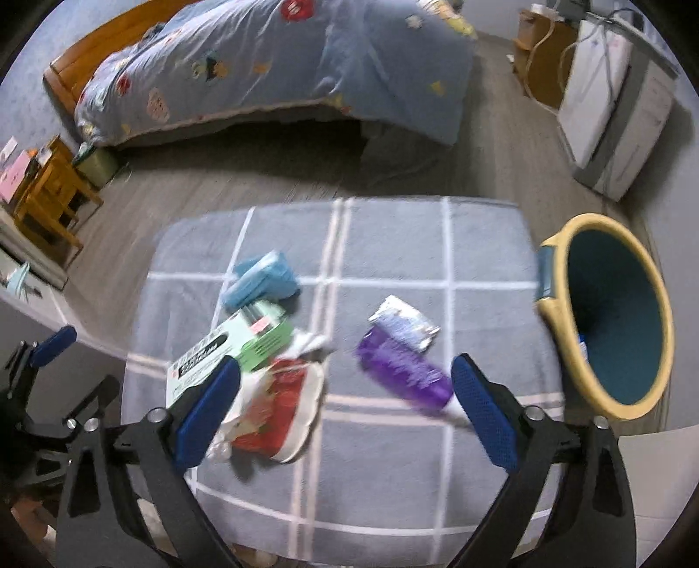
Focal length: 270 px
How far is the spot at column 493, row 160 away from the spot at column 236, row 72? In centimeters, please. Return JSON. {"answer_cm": 75}
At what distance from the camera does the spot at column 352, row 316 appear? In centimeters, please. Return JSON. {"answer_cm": 26}
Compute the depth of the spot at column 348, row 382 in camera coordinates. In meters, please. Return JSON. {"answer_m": 0.23}
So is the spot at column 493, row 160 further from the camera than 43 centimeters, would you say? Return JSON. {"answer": true}
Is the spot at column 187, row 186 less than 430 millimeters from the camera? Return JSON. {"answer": false}
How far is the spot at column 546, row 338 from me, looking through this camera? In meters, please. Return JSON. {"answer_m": 0.21}
